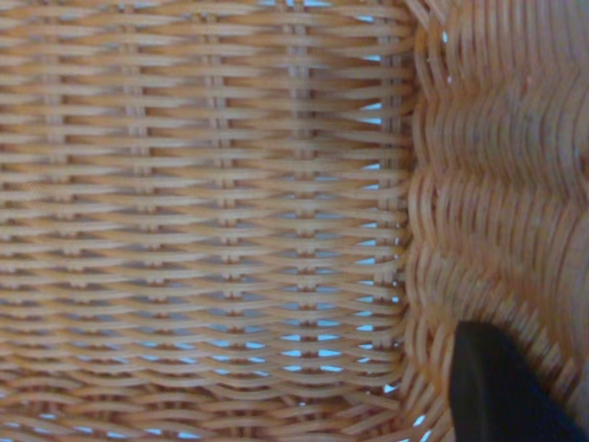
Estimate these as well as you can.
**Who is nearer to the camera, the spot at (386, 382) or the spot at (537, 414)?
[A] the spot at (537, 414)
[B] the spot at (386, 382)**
[A] the spot at (537, 414)

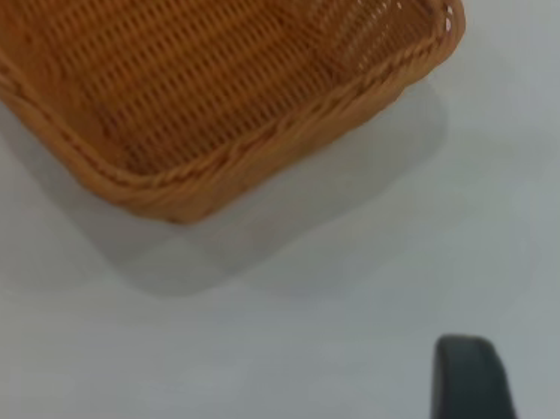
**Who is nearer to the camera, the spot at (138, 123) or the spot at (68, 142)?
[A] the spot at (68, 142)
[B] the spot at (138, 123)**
[A] the spot at (68, 142)

